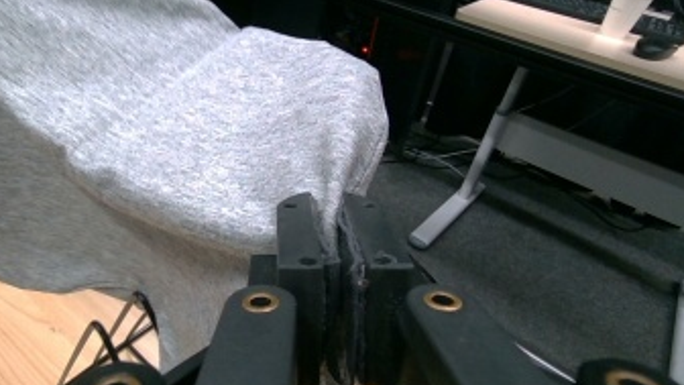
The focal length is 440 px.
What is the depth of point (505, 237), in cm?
157.2
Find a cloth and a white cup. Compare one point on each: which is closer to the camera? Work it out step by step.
Cloth: at (153, 139), depth ≈ 16.7 cm
White cup: at (625, 9), depth ≈ 96.0 cm
Comparison: 16.7 < 96.0
Answer: cloth
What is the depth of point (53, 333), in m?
0.38
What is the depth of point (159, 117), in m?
0.17
